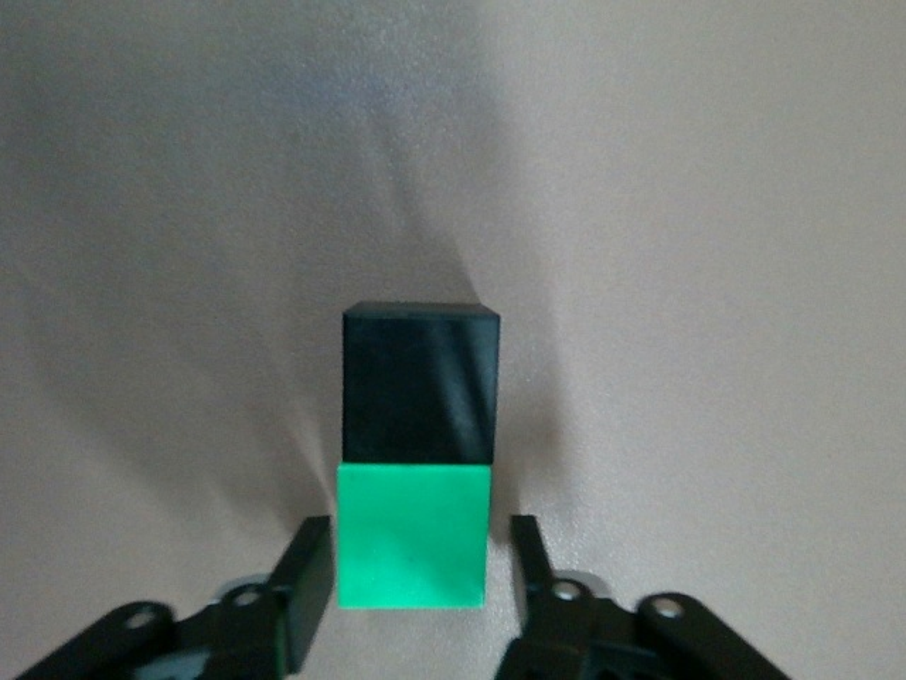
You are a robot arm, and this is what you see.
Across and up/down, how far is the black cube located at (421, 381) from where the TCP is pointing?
In the plane perpendicular to the gripper's axis, the tool must move to align with the black cube located at (421, 381) by 0.003 meters right and 0.056 meters up.
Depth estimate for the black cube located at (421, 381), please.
The black cube located at (421, 381) appears at a camera distance of 0.117 meters.
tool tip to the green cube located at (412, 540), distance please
From the end effector fingertips to the green cube located at (412, 540) it is 0.047 meters.
